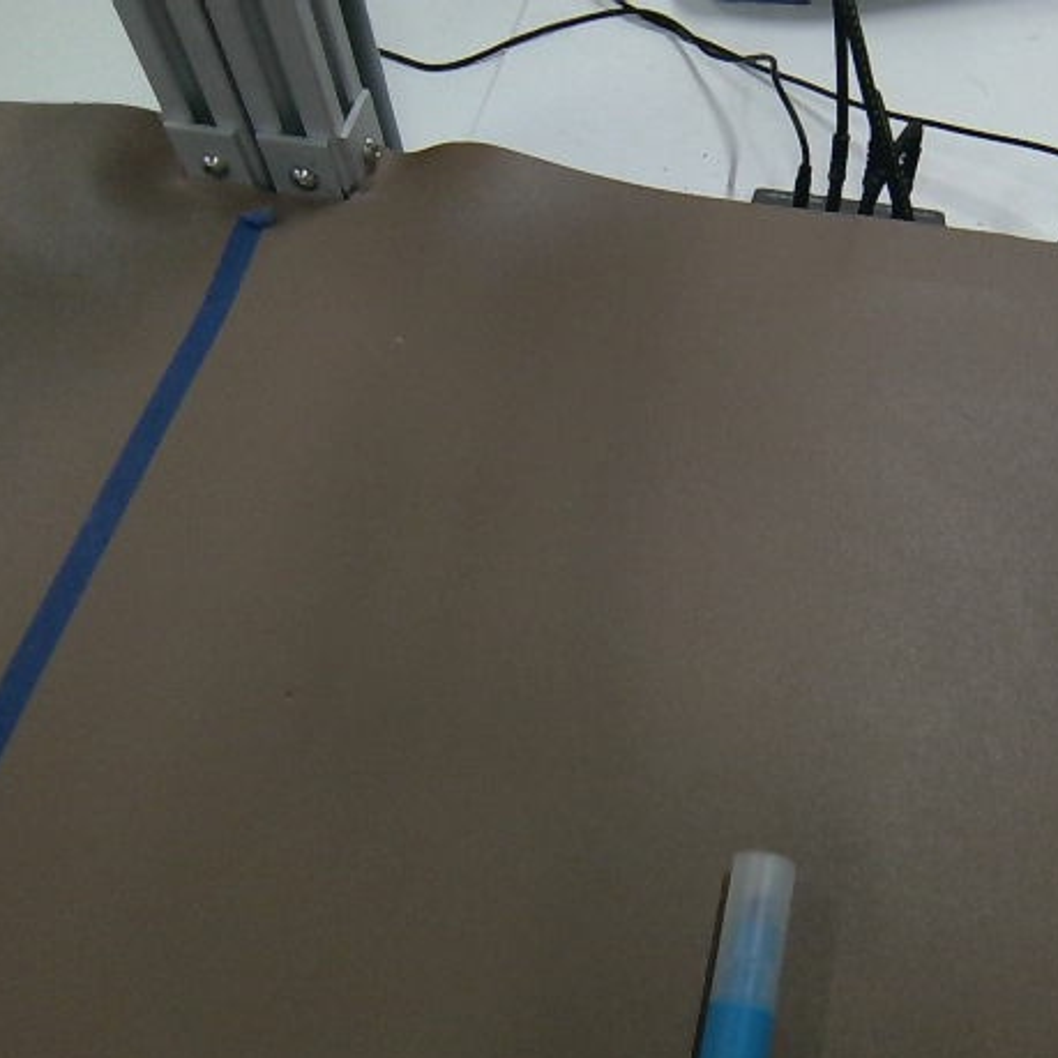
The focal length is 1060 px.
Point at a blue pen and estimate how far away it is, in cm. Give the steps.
Location: (752, 897)
Edge pixels: (713, 977), (777, 986)
Size in pixels = √((777 - 713)² + (986 - 977)²) = 65 px
True size ≈ 1.5 cm
Distance from the camera = focal length · true size / size in pixels = 1060 · 1.5 / 65 = 24.5 cm
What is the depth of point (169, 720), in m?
0.287
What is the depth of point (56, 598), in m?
0.305
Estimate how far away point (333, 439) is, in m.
0.335
